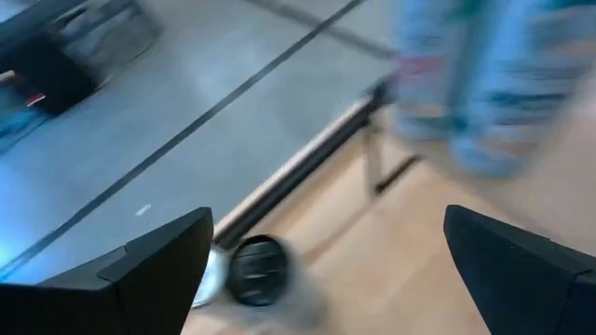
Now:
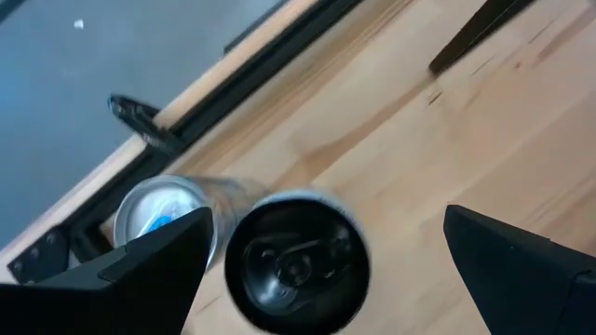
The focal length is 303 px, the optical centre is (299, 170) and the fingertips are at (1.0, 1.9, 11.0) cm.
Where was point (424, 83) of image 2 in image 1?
[366, 206]
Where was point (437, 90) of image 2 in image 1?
[379, 207]
